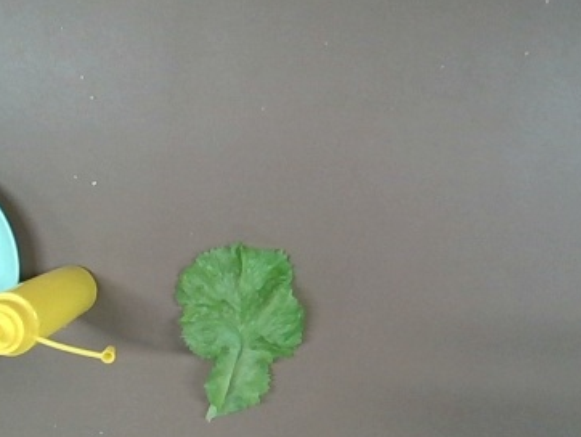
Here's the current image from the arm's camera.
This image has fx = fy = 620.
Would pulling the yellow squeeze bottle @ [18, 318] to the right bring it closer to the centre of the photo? Yes.
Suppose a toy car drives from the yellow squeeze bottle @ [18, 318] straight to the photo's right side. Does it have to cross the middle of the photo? Yes.
